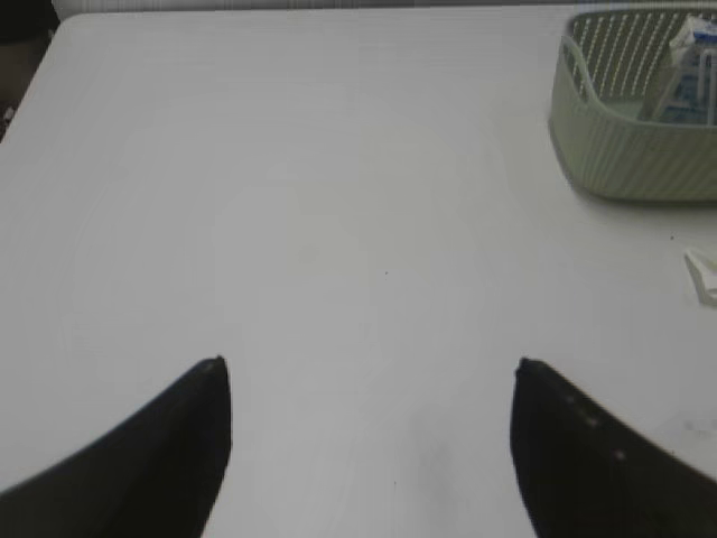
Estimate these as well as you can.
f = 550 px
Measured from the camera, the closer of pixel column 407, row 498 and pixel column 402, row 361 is pixel column 407, row 498.
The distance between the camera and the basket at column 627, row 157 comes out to 42.9 cm.
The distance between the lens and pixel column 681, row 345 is 39.5 cm.
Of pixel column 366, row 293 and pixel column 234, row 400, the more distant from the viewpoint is pixel column 366, row 293.
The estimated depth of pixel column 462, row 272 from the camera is 43.1 cm.
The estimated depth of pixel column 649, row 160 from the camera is 42.0 cm.
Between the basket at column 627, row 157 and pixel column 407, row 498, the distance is 30.1 cm.
